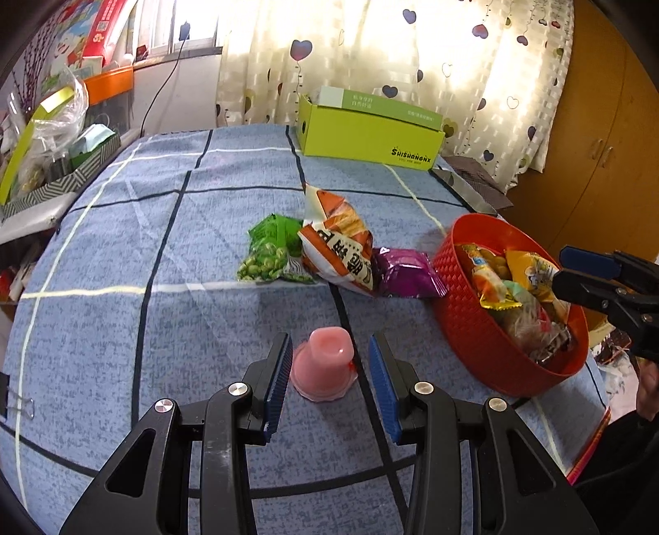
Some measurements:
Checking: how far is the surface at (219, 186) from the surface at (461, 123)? About 849 millimetres apart.
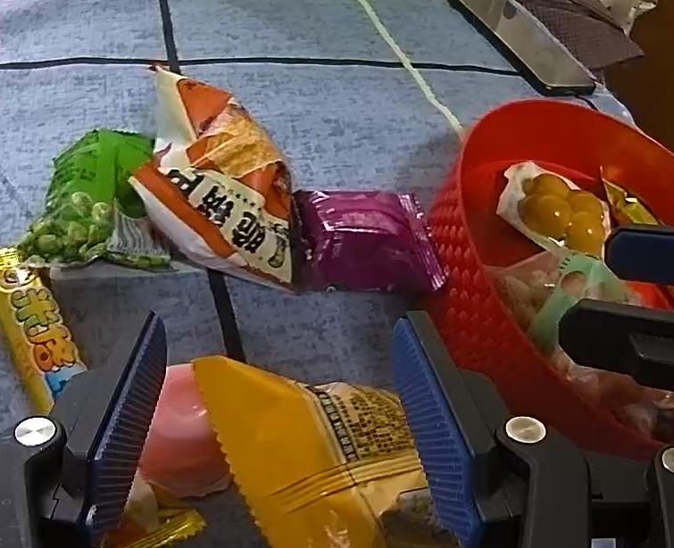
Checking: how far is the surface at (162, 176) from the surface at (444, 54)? About 292 millimetres apart.
